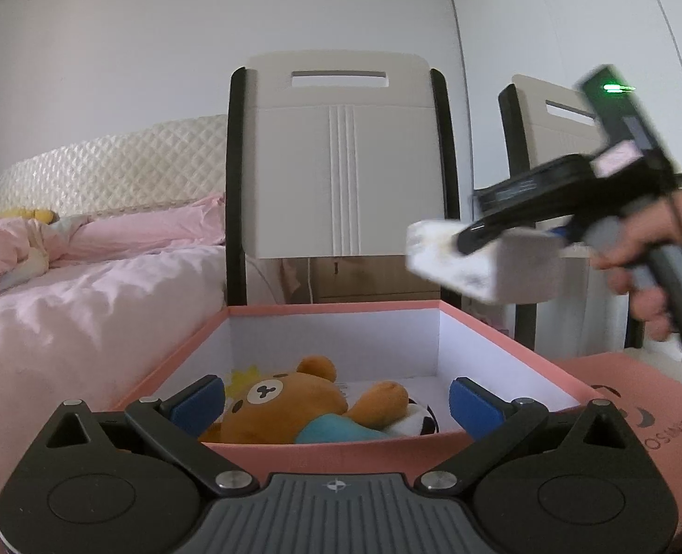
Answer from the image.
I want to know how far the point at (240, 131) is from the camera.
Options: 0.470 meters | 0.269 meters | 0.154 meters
0.470 meters
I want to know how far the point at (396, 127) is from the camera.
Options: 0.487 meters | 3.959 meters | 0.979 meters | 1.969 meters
0.487 meters
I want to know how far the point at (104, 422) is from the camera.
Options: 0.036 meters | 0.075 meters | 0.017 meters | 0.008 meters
0.075 meters
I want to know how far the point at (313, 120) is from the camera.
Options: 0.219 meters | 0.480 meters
0.480 meters
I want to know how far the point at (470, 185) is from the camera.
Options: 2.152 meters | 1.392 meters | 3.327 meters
1.392 meters
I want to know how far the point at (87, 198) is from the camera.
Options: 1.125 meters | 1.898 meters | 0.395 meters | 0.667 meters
1.125 meters
